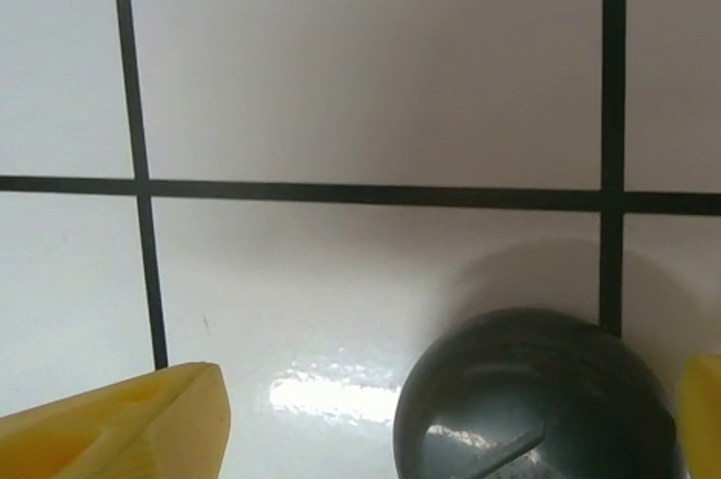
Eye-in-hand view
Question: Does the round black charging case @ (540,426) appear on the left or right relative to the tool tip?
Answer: The answer is right.

